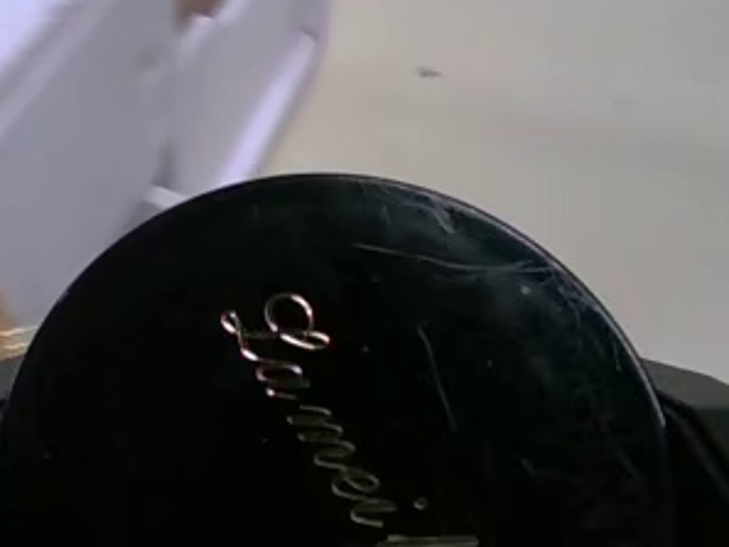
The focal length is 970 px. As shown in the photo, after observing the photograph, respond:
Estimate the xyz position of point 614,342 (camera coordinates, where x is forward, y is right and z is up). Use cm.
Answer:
(7.4, 1.8, -0.5)

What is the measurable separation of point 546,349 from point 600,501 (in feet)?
0.037

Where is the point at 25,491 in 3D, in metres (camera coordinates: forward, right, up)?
(0.069, -0.025, -0.016)

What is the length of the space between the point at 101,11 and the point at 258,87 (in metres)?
0.131

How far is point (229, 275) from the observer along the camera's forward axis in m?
0.072

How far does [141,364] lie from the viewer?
0.232 feet

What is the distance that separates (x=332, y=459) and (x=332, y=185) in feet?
0.067

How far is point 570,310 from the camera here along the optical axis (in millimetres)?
74

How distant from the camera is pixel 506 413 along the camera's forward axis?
0.236ft

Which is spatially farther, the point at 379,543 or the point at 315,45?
the point at 315,45

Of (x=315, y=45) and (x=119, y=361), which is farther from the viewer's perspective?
(x=315, y=45)

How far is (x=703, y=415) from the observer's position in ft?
0.252

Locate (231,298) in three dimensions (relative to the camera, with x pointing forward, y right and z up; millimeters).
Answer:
(72, -10, -2)

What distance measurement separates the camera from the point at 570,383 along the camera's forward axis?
2.87 inches

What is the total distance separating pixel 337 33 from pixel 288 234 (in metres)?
0.273

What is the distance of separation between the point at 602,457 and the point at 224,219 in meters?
0.033

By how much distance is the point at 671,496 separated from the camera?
0.073 meters

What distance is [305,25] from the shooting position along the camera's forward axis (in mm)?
320

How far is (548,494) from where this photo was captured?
7.1cm
